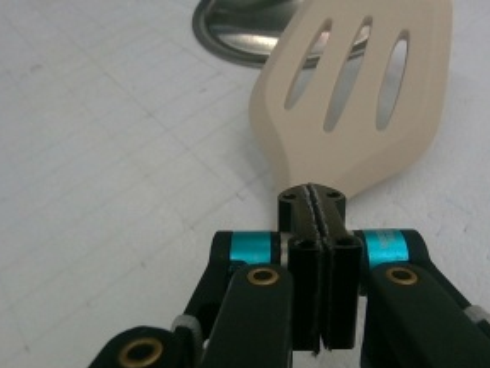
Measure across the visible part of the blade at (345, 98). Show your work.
Actual size ≈ 7.8 cm
Endpoints: (250, 98), (443, 98)
Size in the image = 443 - 250 = 193 px
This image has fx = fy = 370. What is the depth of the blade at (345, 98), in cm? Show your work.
Depth = focal length * actual size / size in the image = 370 * 7.8 / 193 = 15.0 cm
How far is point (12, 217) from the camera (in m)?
0.168
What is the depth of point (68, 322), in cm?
13.4
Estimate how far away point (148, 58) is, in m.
0.235
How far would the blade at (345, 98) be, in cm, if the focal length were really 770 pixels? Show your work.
Depth = focal length * actual size / size in the image = 770 * 7.8 / 193 = 31.1 cm
